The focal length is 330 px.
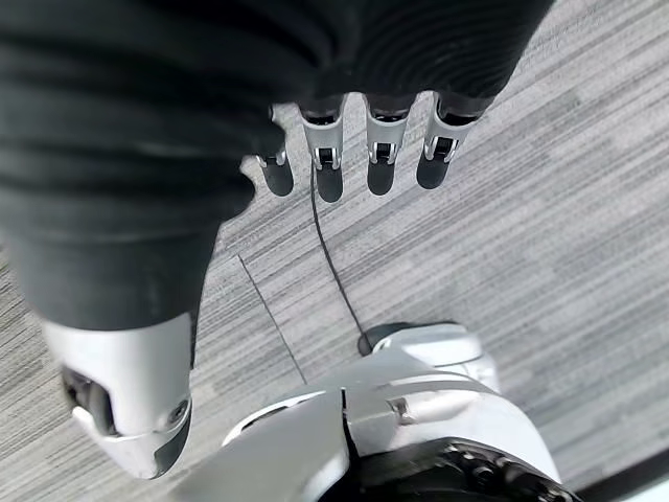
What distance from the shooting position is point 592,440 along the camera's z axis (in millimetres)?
513

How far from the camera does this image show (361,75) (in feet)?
0.265

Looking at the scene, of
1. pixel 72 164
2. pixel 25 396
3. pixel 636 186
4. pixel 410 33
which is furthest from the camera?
pixel 25 396

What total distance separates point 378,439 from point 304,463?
0.017 meters

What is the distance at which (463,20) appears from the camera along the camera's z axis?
6.8 centimetres

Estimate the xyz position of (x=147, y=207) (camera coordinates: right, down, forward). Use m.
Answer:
(-0.027, -0.009, 0.052)

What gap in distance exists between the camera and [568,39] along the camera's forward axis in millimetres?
529

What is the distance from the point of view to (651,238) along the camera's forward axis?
50.1cm

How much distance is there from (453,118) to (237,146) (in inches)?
3.74

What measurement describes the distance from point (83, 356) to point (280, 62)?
0.066 m

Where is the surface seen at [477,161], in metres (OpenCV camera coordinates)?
(0.264, -0.176, 0.553)

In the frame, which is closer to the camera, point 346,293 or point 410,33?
point 410,33

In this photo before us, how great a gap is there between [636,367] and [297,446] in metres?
0.657

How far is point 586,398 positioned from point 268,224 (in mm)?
598

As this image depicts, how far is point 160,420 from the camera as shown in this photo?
0.080 m

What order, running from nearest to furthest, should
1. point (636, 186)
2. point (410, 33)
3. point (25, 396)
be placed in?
1. point (410, 33)
2. point (636, 186)
3. point (25, 396)

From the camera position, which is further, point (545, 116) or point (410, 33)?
point (545, 116)

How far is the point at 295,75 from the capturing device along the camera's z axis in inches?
2.55

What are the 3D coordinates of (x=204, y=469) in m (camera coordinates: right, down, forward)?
(-0.028, 0.049, 0.081)

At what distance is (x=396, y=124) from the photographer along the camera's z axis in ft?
0.482

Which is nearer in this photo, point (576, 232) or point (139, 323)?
point (139, 323)

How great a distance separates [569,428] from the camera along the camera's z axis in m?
0.519

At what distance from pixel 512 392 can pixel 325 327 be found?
320mm
